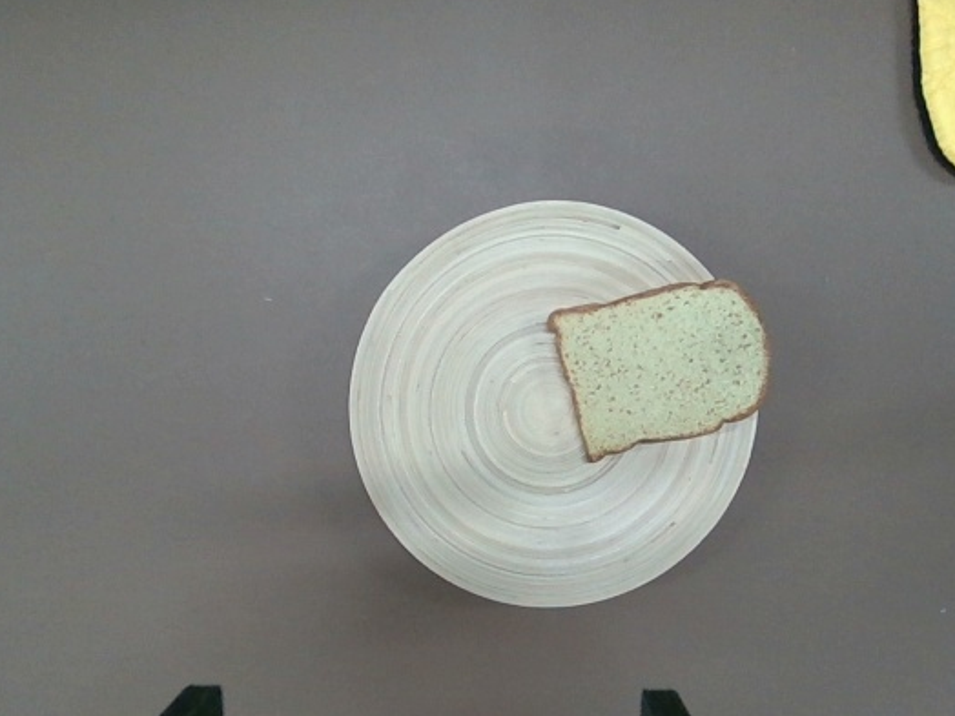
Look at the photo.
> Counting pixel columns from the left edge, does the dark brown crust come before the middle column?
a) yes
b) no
b)
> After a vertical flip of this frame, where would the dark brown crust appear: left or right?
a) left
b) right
b)
